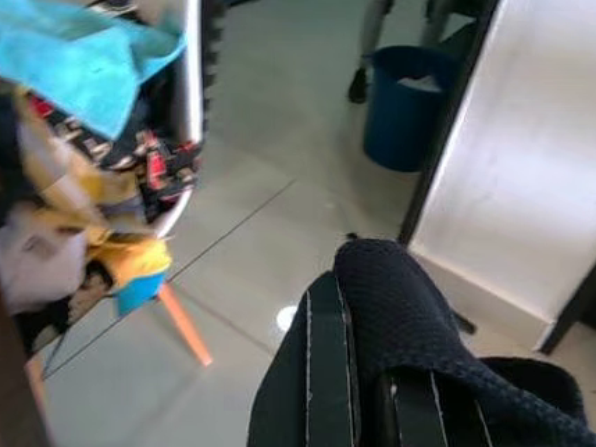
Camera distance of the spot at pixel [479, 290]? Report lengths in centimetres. The spot at pixel [479, 290] sits about 112.8 centimetres away.
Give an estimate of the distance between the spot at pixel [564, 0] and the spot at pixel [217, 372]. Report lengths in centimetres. Looks like 83.4 centimetres.
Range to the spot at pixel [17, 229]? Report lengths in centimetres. It's about 56.7 centimetres away.
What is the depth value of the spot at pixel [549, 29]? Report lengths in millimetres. Looks like 860 millimetres.
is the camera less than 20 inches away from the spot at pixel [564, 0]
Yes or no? no
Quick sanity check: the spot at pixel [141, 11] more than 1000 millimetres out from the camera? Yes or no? no
